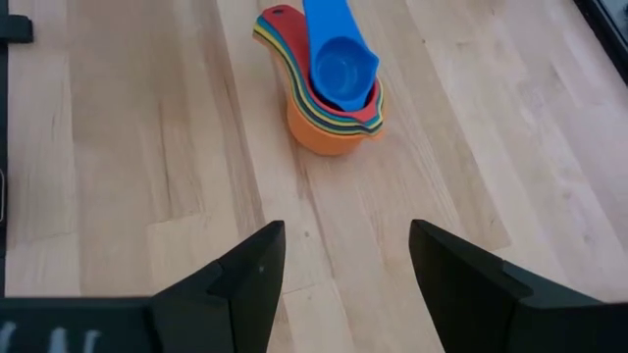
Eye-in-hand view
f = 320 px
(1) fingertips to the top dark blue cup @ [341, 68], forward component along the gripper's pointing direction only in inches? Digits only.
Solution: 6.7
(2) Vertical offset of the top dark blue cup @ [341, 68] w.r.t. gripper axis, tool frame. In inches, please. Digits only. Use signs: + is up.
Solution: 1.9
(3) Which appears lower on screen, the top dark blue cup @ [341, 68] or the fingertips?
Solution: the fingertips
